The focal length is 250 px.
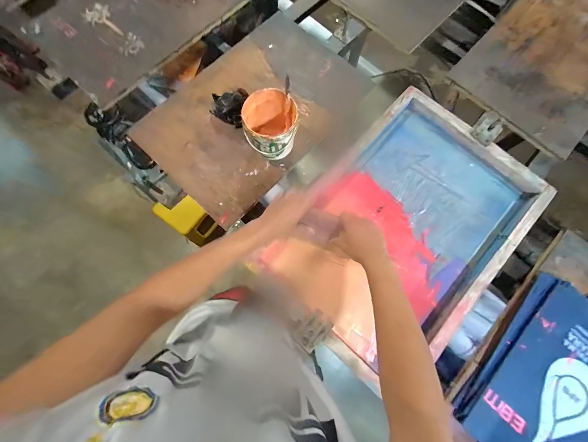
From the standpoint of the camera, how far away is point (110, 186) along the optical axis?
1499 millimetres

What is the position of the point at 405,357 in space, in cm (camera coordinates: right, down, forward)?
(15.5, 18.8, 35.0)

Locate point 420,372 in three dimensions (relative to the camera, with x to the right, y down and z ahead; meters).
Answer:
(0.167, 0.199, 0.331)

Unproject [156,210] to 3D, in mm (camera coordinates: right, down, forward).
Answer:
(-733, -55, 1346)

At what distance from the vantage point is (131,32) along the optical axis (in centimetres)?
77.8

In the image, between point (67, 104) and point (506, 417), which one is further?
point (67, 104)

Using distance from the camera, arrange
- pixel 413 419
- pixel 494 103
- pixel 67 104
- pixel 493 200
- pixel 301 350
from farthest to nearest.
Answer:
1. pixel 67 104
2. pixel 494 103
3. pixel 493 200
4. pixel 301 350
5. pixel 413 419

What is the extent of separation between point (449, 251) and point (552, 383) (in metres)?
0.343

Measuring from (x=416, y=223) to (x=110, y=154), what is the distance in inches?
69.40

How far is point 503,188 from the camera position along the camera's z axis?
0.665 meters

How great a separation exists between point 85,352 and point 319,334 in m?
0.397

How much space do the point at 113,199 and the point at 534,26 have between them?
202.1cm

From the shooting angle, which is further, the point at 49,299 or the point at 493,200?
the point at 49,299

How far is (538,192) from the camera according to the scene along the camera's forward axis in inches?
24.78

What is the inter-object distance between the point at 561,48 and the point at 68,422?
1352 mm

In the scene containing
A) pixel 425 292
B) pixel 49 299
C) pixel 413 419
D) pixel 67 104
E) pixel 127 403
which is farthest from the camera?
pixel 67 104

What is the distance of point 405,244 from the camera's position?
0.629 meters

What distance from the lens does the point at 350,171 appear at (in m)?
0.651

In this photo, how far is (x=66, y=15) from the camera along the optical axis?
92.2cm

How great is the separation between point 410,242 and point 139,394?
0.599 metres

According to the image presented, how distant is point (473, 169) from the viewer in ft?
2.209

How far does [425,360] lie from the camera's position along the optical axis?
1.102ft

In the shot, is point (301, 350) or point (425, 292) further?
point (425, 292)
